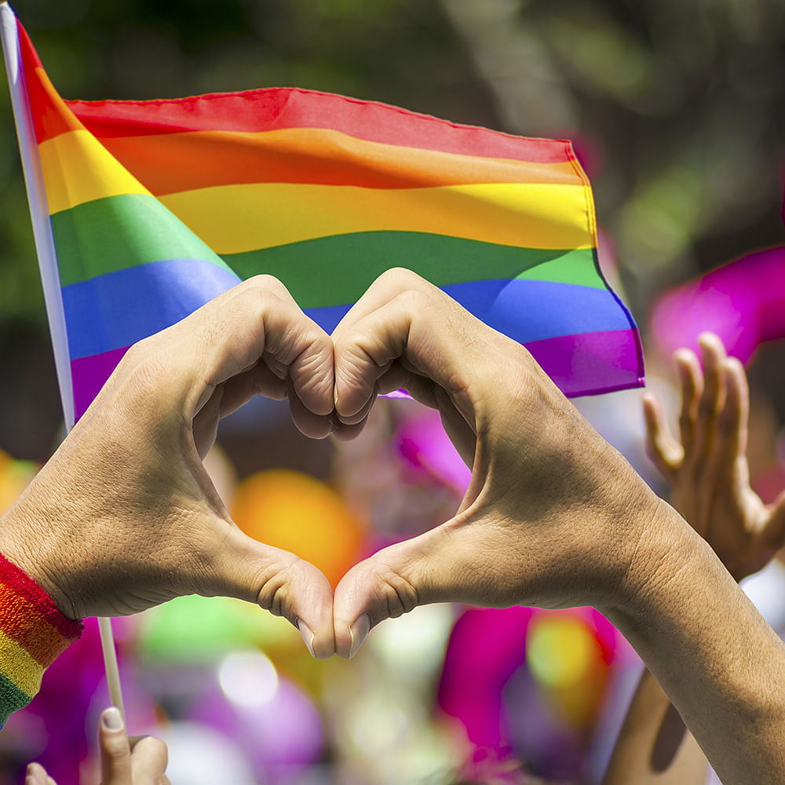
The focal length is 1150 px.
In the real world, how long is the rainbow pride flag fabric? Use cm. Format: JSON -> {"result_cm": 42}
